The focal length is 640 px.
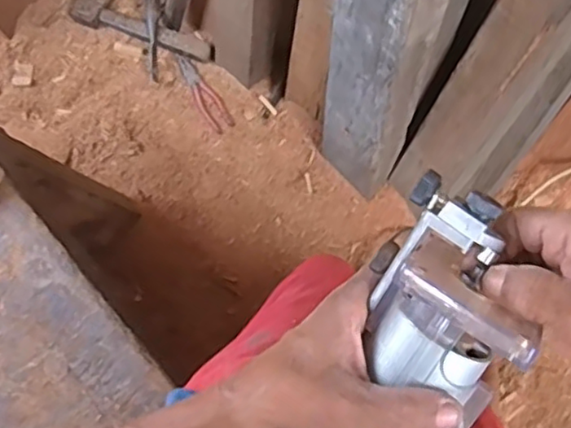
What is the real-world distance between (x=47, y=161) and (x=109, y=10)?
0.563 meters

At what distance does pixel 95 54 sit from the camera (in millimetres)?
1464

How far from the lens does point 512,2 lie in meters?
0.924

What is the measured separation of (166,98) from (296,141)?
0.301 m

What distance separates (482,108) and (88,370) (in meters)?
0.711

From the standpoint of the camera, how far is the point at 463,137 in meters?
1.092

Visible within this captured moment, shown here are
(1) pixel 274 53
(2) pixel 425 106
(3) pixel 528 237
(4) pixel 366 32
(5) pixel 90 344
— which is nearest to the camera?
(3) pixel 528 237

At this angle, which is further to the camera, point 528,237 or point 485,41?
point 485,41

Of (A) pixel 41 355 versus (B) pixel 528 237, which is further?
(A) pixel 41 355

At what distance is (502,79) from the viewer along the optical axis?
981 millimetres

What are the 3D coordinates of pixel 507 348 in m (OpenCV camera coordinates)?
(0.110, 0.067, 0.311)

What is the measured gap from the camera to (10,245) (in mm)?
747

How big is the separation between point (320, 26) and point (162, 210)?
0.489 meters

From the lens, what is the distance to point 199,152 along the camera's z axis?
4.583 ft

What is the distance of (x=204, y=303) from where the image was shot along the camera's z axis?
4.343ft

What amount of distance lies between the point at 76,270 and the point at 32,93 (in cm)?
83.6

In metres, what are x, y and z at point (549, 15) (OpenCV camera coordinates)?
(0.376, -0.284, 0.888)

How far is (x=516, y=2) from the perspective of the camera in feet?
3.020

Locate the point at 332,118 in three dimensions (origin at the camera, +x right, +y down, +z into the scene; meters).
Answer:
(0.091, -0.183, 1.228)

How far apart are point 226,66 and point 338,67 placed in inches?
15.40

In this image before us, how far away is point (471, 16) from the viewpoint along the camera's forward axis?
1028 millimetres

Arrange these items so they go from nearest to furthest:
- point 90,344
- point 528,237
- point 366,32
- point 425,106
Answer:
point 528,237 → point 90,344 → point 366,32 → point 425,106
